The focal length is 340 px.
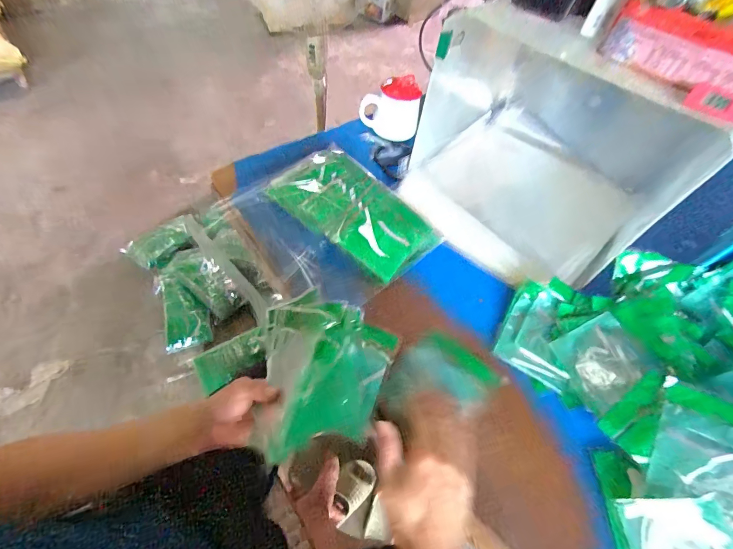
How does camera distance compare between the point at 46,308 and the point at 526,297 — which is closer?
the point at 526,297

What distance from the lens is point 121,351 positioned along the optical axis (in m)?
1.208

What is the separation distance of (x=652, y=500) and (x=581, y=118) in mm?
613

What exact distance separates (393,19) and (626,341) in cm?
236.0

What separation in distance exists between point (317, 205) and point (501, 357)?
358 mm

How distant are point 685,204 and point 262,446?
648mm

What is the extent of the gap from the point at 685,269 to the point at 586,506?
366mm

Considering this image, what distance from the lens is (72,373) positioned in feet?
3.746

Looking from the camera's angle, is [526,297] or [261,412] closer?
[261,412]

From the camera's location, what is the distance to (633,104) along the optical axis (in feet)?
1.895

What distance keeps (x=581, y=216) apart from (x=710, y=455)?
16.54 inches

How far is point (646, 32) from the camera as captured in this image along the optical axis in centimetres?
35.7

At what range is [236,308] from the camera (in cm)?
121.5

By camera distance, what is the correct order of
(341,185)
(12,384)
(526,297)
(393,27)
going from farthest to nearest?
(393,27) → (12,384) → (341,185) → (526,297)

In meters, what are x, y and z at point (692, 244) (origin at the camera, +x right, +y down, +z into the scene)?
(0.466, -0.043, 0.493)

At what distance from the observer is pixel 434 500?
331mm

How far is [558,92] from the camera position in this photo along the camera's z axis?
0.643 m

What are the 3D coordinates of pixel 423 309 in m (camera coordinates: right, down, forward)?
(0.084, 0.052, 0.503)

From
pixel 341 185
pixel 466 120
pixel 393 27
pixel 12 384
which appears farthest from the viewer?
pixel 393 27

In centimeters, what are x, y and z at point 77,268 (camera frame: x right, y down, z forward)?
(-139.3, -2.7, 166.4)

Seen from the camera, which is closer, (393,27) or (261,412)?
(261,412)

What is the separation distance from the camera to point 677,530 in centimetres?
36.4

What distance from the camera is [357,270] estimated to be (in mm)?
525
